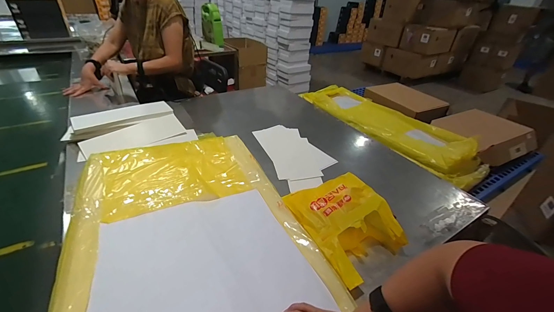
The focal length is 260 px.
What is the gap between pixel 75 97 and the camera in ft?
4.20

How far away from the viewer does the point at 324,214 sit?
25.73 inches

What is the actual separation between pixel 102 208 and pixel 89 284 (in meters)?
0.20

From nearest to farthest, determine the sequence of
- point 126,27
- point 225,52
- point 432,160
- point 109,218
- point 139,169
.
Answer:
point 109,218, point 139,169, point 432,160, point 126,27, point 225,52

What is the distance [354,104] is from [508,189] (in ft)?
2.47

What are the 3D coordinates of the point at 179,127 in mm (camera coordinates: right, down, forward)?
(-380, -110, 1023)

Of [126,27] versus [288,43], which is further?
[288,43]

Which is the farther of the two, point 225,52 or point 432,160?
point 225,52

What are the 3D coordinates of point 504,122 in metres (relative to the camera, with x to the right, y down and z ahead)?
(1.071, -0.158, 1.234)

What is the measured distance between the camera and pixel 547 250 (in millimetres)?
1624

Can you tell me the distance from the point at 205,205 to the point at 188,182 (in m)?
0.10

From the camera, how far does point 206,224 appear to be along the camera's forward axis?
59.8 centimetres

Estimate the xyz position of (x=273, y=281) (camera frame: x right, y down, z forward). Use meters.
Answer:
(-0.006, 0.244, 0.509)

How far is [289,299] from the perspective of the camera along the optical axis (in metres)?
0.48

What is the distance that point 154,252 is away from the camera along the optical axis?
20.81 inches

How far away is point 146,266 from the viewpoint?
19.71 inches

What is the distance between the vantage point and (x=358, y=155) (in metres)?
1.02

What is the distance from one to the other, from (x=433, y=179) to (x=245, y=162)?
64.8 centimetres

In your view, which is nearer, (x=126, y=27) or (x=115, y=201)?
(x=115, y=201)

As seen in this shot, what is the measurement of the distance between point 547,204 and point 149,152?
86.08 inches

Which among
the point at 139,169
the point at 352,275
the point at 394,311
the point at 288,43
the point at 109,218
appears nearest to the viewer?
the point at 394,311

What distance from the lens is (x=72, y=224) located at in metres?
0.57

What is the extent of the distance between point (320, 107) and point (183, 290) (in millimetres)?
1111
